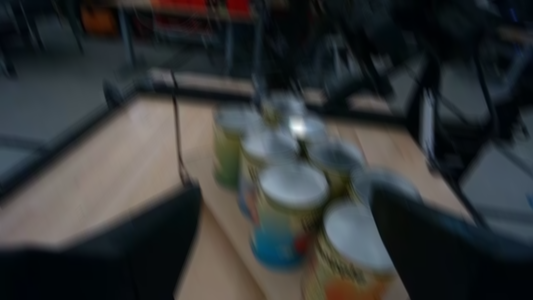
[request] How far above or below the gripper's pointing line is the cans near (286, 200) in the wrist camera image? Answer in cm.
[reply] 6.7 centimetres down
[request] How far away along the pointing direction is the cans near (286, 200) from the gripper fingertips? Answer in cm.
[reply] 11.6 centimetres
